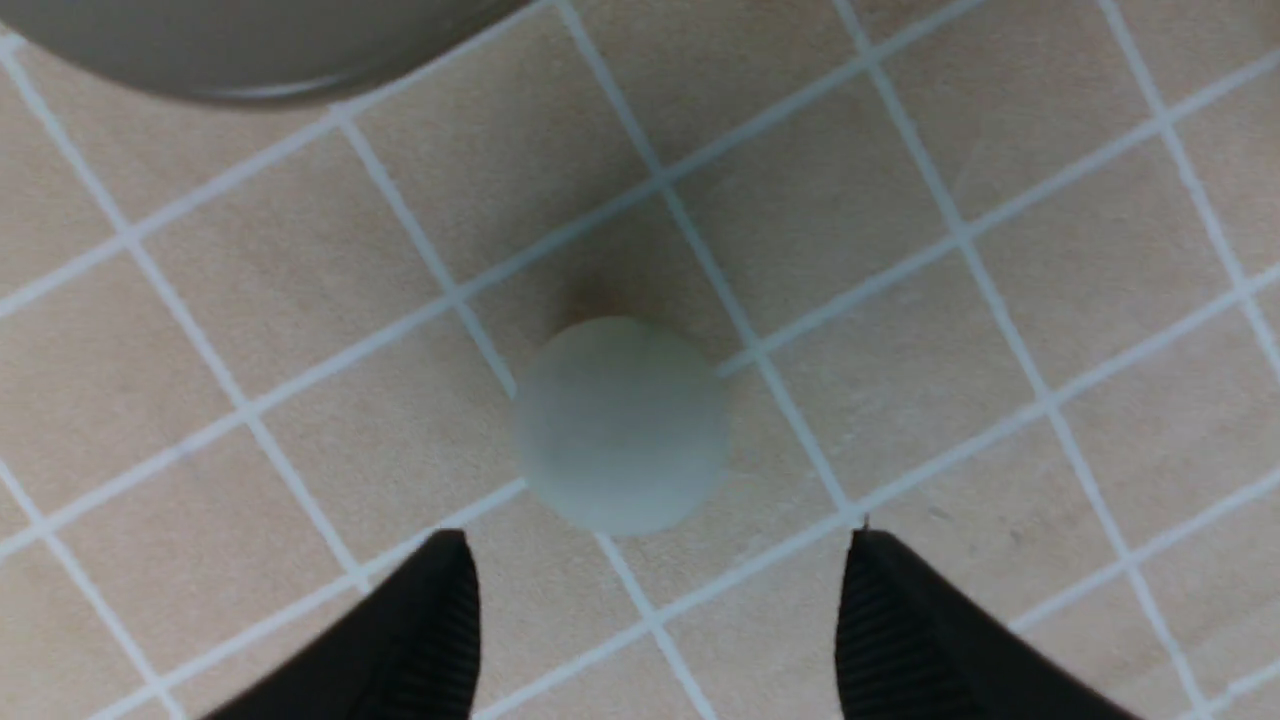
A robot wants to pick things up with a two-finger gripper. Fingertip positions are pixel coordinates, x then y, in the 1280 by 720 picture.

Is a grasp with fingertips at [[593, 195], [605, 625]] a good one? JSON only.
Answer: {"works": true}

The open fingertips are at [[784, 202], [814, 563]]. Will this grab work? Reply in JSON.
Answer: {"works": false, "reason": "misses"}

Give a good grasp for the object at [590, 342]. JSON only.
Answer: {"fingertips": [[461, 445], [774, 388]]}

